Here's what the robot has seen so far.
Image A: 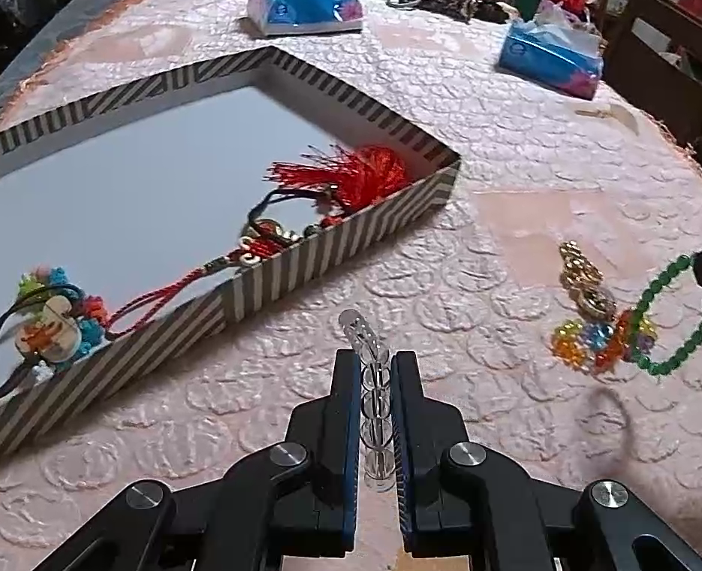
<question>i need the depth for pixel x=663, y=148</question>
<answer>The distance between the lens and pixel x=663, y=148 is 17.7 inches.</answer>
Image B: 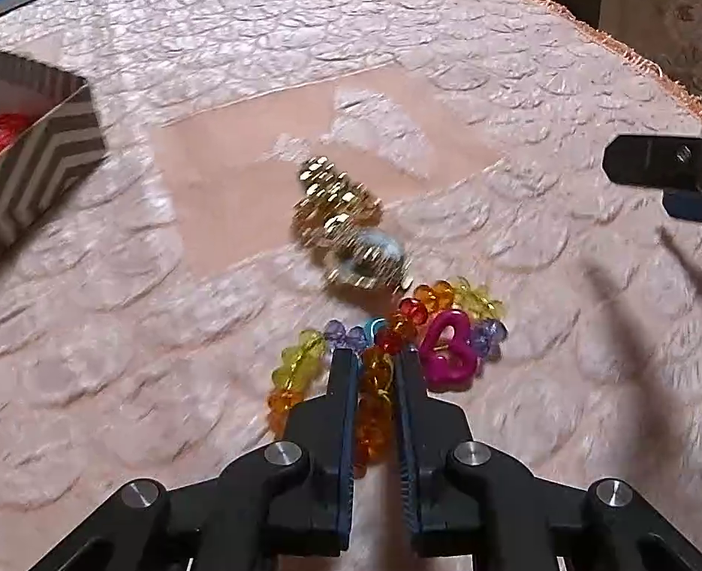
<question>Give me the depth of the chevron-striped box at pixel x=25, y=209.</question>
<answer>The depth at the chevron-striped box at pixel x=25, y=209 is 5.7 inches.</answer>
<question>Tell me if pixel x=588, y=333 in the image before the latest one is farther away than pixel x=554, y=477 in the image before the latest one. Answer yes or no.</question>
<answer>Yes</answer>
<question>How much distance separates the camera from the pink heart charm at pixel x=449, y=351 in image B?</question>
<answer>The photo places the pink heart charm at pixel x=449, y=351 in image B at a depth of 5.2 inches.</answer>
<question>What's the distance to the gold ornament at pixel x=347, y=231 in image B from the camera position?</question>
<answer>Looking through the camera, the gold ornament at pixel x=347, y=231 in image B is about 6.1 inches away.</answer>
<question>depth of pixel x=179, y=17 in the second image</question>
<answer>Relative to the camera, pixel x=179, y=17 in the second image sits at a depth of 10.5 inches.</answer>
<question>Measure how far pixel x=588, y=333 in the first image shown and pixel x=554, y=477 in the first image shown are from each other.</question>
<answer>Measured point to point, pixel x=588, y=333 in the first image shown and pixel x=554, y=477 in the first image shown are 3.8 inches apart.</answer>
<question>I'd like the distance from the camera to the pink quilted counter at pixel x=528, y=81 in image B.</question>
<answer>From the lens, the pink quilted counter at pixel x=528, y=81 in image B is about 9.6 inches away.</answer>
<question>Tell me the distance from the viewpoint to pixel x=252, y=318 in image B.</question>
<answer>Seen from the camera, pixel x=252, y=318 in image B lies at a depth of 5.5 inches.</answer>
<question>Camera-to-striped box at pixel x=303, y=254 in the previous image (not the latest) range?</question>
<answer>The distance between the lens and the striped box at pixel x=303, y=254 in the previous image (not the latest) is 8.9 inches.</answer>
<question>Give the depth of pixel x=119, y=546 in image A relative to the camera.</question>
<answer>The depth of pixel x=119, y=546 in image A is 2.2 inches.</answer>
